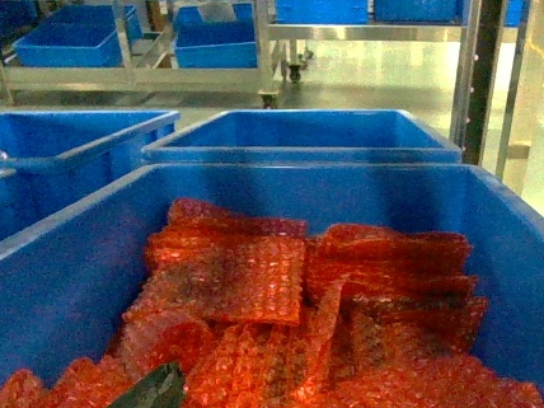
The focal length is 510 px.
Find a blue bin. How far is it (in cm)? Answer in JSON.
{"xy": [245, 136], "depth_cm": 95.5}
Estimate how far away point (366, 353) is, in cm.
37.1
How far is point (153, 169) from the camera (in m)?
0.51
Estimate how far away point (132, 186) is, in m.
0.46
